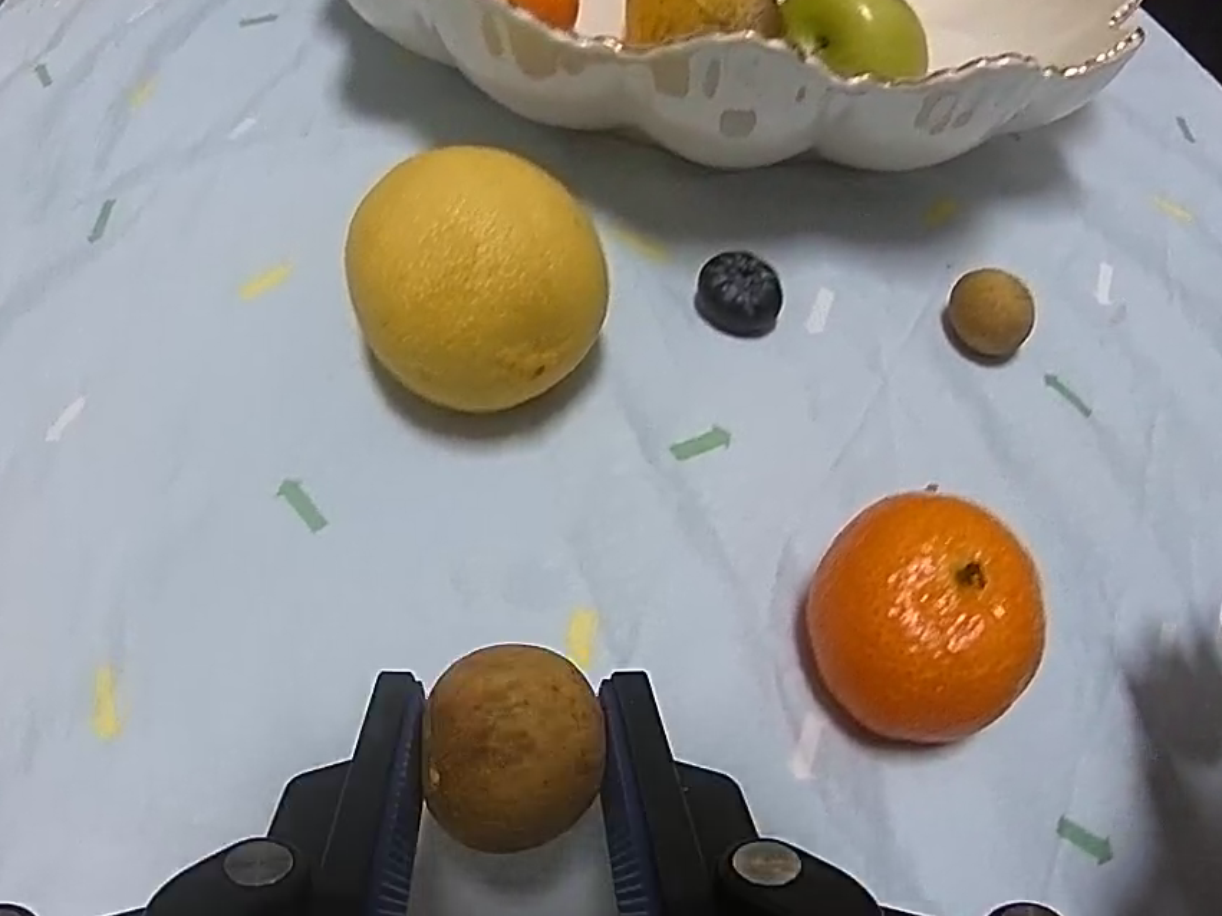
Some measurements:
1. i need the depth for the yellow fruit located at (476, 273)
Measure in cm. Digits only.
16.5
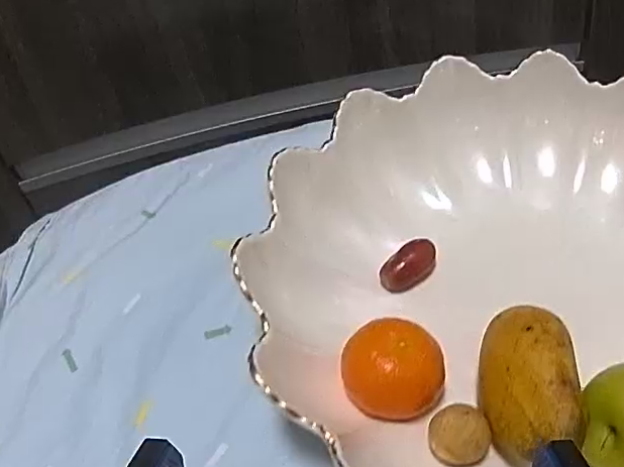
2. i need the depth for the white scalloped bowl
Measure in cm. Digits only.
35.0
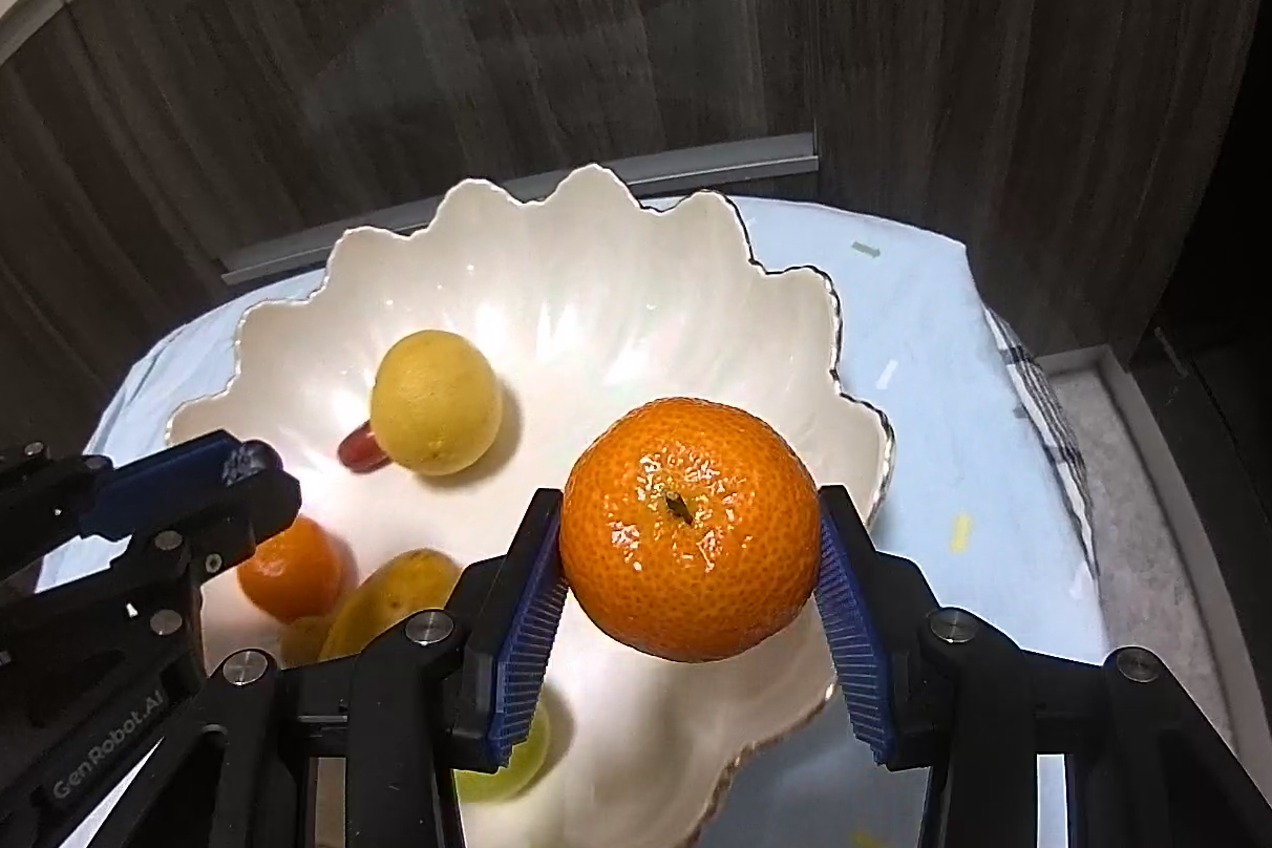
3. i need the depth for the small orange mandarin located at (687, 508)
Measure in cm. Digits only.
9.5
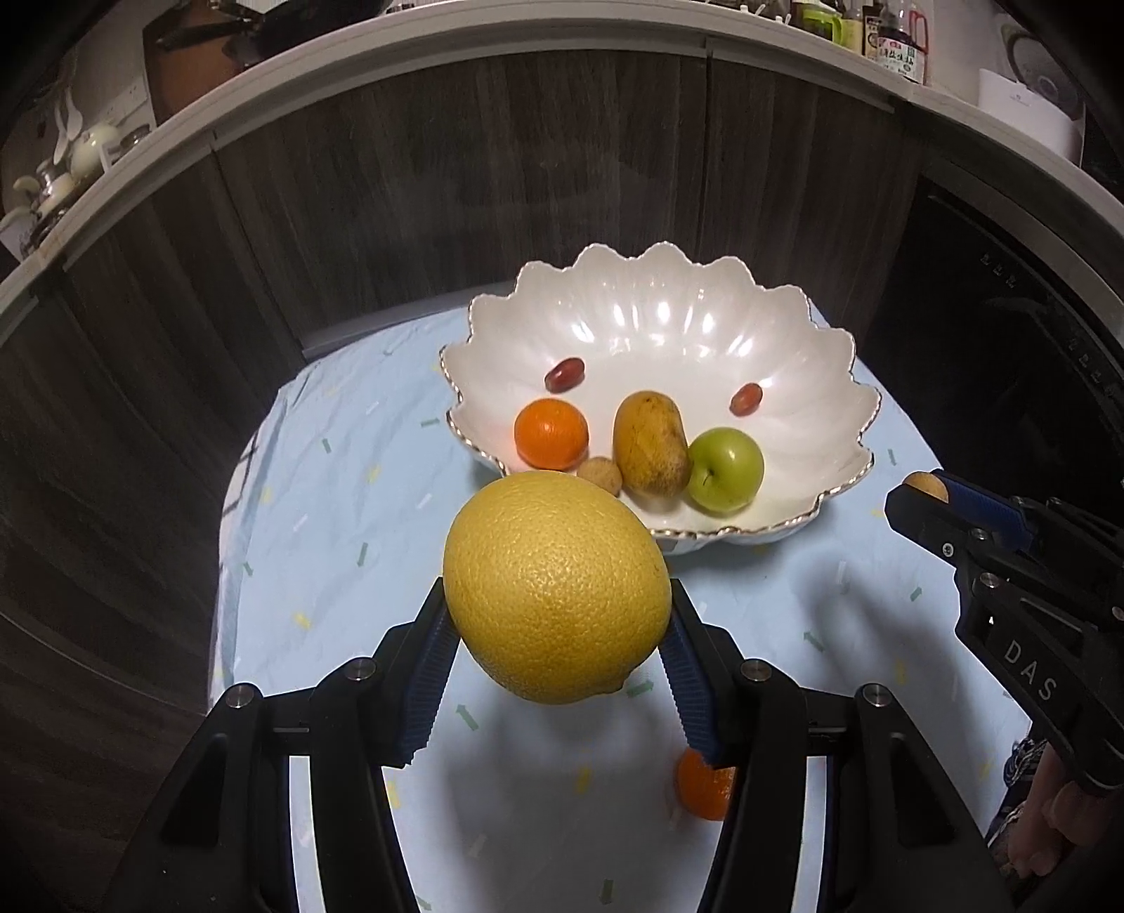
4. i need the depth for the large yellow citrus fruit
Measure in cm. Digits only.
8.6
